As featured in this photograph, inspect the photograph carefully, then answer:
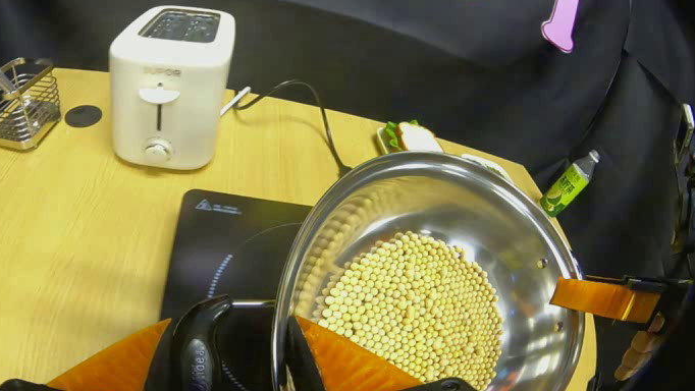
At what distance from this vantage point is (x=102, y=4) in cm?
32.8

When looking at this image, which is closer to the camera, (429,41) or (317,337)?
(317,337)

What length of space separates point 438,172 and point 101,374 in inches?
9.67

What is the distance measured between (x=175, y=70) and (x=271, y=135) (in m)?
0.212

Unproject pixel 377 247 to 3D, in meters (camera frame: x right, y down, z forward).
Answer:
(0.024, 0.044, 0.240)

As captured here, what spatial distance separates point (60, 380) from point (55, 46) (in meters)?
0.631

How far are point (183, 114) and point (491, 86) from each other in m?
0.695

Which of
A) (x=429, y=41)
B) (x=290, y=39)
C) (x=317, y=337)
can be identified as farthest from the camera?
(x=429, y=41)

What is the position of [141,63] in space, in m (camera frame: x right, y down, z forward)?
(-0.165, -0.129, 0.211)

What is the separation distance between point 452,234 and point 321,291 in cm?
13.5

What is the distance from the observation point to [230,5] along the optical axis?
1.390ft

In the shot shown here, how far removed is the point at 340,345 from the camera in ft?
0.391

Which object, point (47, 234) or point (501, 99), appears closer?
point (47, 234)

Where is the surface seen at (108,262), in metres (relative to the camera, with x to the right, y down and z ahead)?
(-0.195, 0.068, 0.214)

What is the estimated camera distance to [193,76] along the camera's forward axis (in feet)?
0.781

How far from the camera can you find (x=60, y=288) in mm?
175

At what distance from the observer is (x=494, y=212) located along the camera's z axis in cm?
26.8

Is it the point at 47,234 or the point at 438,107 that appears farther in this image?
the point at 438,107

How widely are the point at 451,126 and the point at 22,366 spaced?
88.9 cm

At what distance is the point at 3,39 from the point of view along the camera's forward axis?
0.862ft

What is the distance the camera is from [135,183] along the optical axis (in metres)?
0.280

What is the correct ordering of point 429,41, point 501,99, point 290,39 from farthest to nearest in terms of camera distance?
point 501,99 > point 429,41 > point 290,39

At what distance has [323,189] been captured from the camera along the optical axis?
402 mm
